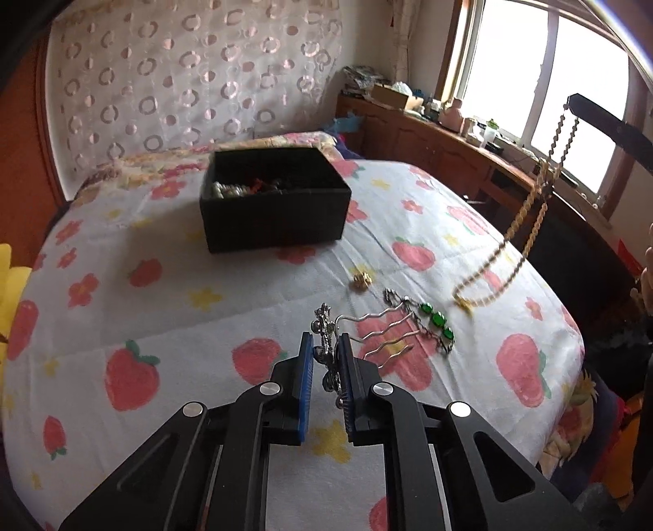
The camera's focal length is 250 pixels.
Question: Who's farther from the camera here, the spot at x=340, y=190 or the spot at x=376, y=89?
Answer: the spot at x=376, y=89

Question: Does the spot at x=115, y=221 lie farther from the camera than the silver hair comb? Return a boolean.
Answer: true

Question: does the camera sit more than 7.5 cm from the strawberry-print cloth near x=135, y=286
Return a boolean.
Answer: true

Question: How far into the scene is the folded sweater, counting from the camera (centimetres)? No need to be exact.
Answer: not in the image

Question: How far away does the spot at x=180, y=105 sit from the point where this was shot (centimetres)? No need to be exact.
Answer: approximately 128 cm

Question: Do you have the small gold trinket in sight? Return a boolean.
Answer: true

